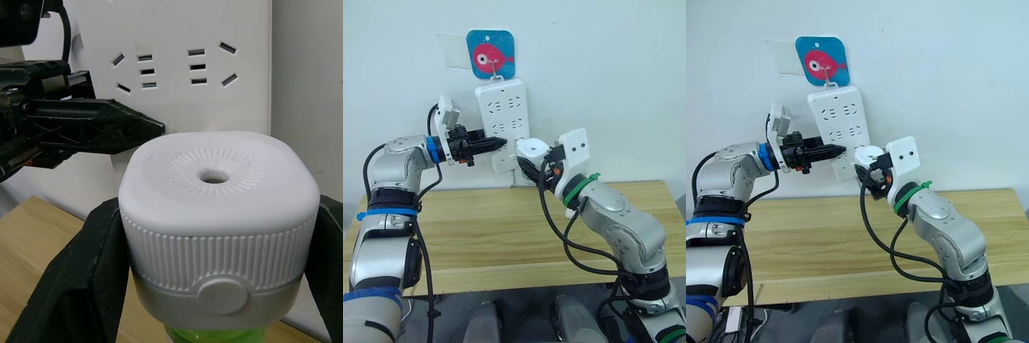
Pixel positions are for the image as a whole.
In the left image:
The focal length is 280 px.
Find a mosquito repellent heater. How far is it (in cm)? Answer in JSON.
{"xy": [218, 215], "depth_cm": 6.5}
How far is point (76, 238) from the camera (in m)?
0.07
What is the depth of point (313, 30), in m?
0.14
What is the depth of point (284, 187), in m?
0.07
